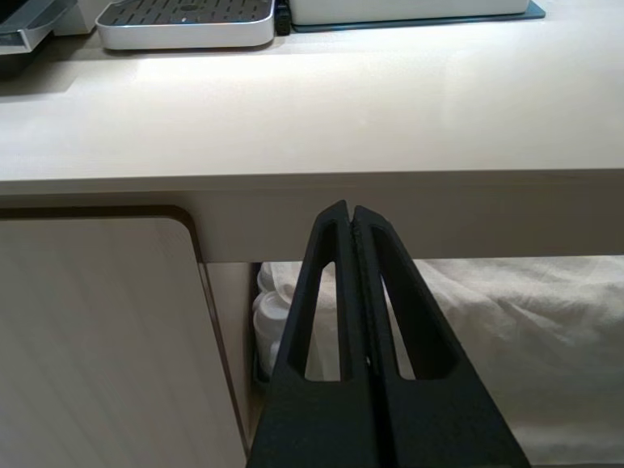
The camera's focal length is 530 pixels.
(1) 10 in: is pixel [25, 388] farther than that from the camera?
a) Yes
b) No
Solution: a
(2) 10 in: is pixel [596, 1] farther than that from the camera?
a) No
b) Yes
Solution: b
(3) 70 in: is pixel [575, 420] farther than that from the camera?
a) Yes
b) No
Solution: b
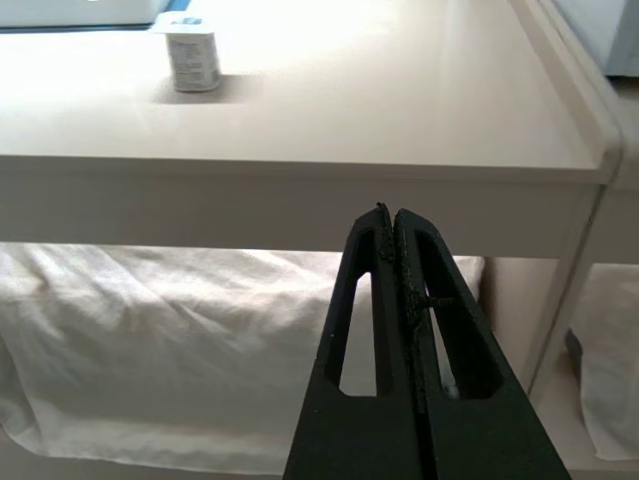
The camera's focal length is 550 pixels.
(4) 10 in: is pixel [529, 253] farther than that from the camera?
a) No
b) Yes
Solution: b
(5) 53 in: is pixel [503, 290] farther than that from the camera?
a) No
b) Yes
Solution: a
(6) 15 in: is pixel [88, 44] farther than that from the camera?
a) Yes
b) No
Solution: a
